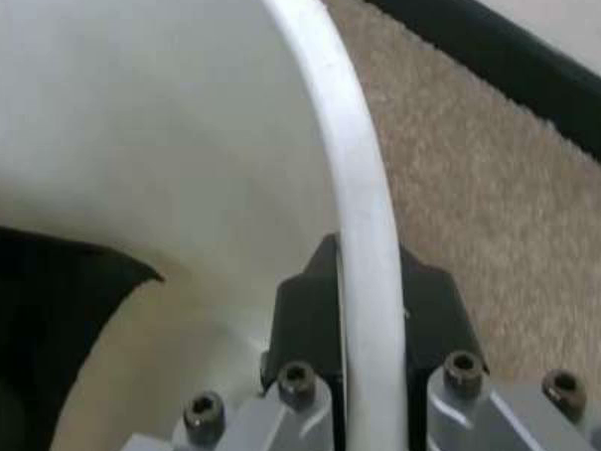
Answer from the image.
The spot at pixel column 92, row 125 has a depth from the camera of 211 mm.
The real-world distance between the spot at pixel column 413, row 336 and the spot at pixel column 578, row 149 is approximately 344 mm.
Relative to the camera, the spot at pixel column 93, row 169 sits at a depth of 224 mm.
The camera's distance to the spot at pixel column 267, row 69 comes out to 144 mm.
In the depth comparison of the spot at pixel column 354, row 450 and the spot at pixel column 585, row 361, the closer one is the spot at pixel column 354, row 450.
The spot at pixel column 578, row 149 lies at roughly 373 mm from the camera.
The distance between the lens and the spot at pixel column 413, row 336 is 98 mm.
The spot at pixel column 585, row 361 lies at a distance from the spot at pixel column 93, row 169 of about 315 mm.
